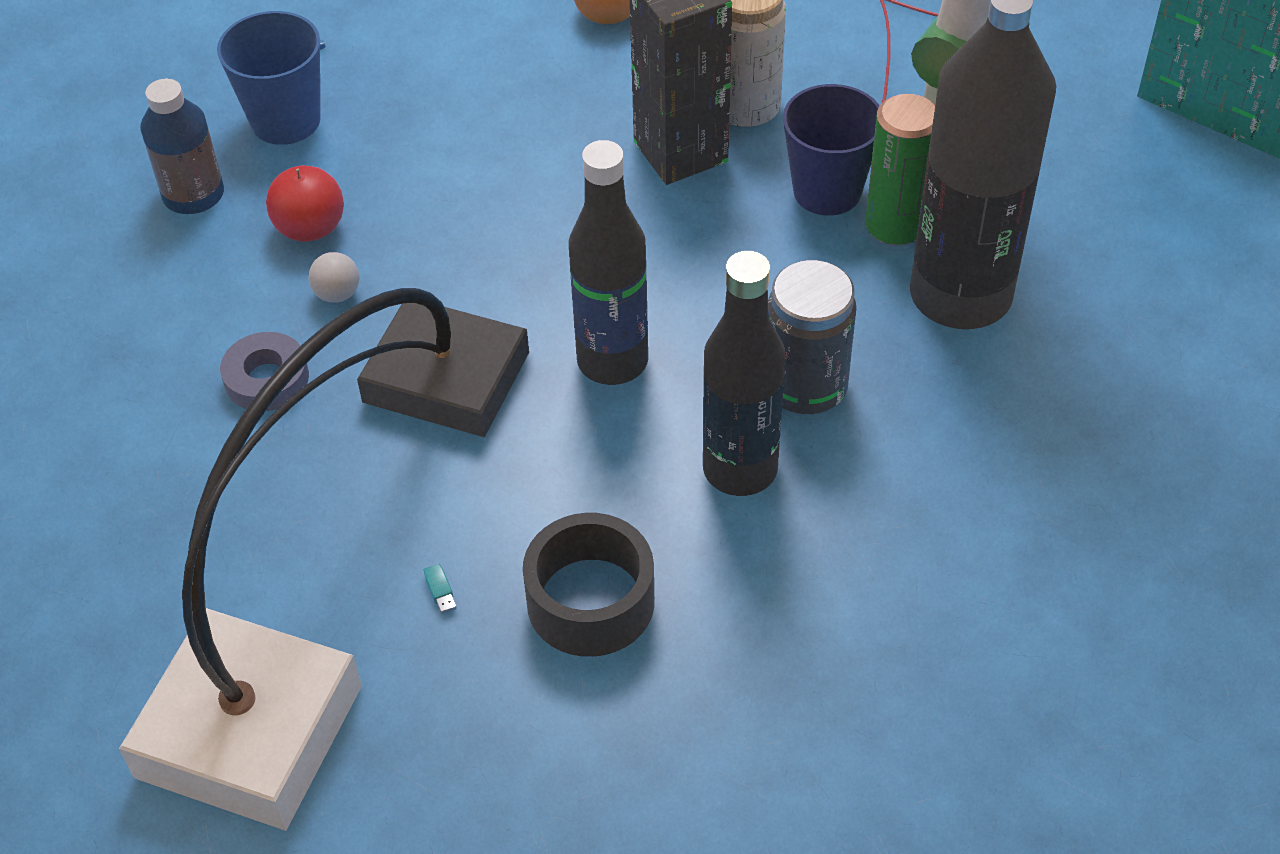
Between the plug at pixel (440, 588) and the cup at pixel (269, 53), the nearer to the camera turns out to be the plug.
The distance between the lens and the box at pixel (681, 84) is 1.59 m.
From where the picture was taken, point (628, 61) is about 1.78 m away.
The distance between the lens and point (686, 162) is 1.66 m.
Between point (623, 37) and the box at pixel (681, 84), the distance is 0.23 m.
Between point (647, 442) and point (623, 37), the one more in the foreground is point (647, 442).
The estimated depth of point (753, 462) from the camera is 1.42 m.
